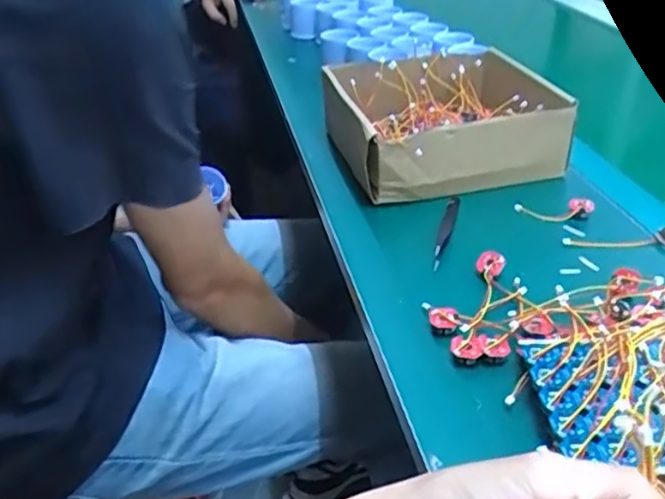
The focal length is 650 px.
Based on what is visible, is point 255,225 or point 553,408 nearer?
point 553,408

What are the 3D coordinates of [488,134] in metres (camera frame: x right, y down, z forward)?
(0.132, -0.098, 0.552)

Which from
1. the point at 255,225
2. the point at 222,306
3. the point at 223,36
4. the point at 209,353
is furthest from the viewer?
the point at 223,36

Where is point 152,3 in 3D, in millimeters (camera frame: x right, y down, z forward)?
(-134, -184, 487)

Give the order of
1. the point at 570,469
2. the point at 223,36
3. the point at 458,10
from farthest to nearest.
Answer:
the point at 458,10 > the point at 223,36 > the point at 570,469

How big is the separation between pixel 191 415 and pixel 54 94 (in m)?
0.31

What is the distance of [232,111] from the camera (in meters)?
1.30

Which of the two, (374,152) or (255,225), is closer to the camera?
(374,152)

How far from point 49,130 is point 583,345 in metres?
0.50

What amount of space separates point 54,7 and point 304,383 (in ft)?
1.36

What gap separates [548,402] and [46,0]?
368 mm

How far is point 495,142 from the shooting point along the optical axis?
55.7 cm

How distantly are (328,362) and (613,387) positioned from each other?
37.6 centimetres

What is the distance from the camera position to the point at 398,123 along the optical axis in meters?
0.66

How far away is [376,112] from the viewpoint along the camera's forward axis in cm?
64.7

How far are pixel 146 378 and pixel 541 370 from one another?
0.37 meters

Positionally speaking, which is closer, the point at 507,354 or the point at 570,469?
the point at 570,469

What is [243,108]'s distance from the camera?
4.323 feet

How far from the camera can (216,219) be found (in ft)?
1.93

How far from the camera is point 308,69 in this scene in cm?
89.0

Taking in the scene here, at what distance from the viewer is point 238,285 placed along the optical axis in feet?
2.29

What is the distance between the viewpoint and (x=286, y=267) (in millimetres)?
853

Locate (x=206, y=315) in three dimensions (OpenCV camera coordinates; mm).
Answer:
(-138, 72, 714)
